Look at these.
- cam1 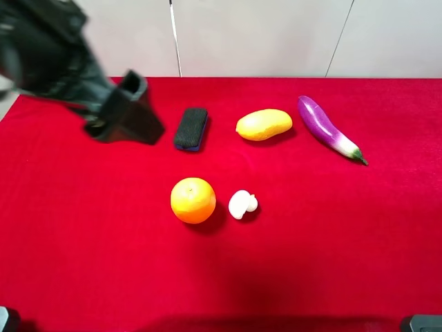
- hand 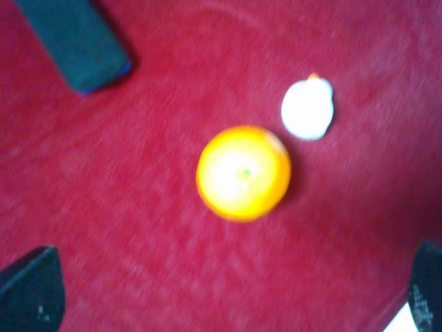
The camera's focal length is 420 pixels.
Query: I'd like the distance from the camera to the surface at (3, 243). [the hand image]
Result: 360 mm
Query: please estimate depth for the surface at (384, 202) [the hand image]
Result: 370 mm
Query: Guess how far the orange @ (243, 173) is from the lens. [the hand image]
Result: 303 mm
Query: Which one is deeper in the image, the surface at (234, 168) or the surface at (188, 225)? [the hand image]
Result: The surface at (188, 225)
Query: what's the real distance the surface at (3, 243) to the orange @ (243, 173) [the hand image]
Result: 219 mm
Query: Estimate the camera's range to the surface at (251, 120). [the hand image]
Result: 378 mm
